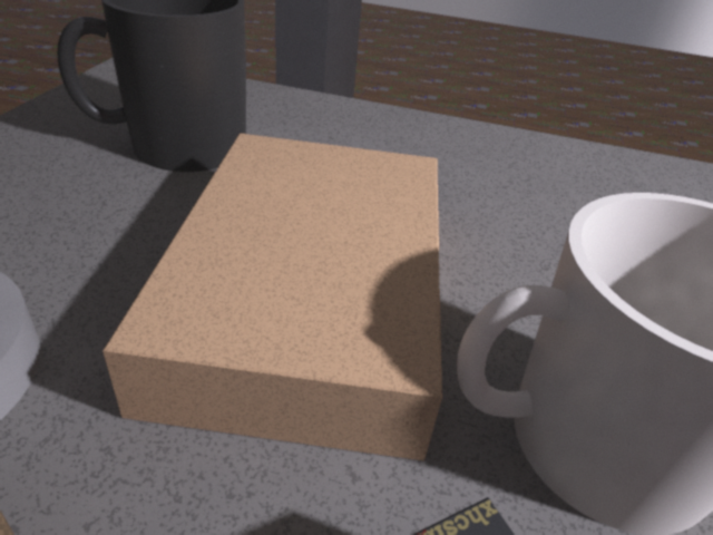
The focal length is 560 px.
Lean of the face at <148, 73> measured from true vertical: 1°
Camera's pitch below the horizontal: 38°
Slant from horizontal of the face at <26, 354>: 90°
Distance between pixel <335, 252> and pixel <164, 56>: 0.171 m
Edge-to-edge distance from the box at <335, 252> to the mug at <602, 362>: 0.006 m
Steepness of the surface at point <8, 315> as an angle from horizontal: 0°
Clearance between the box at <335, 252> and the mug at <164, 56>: 0.032 m
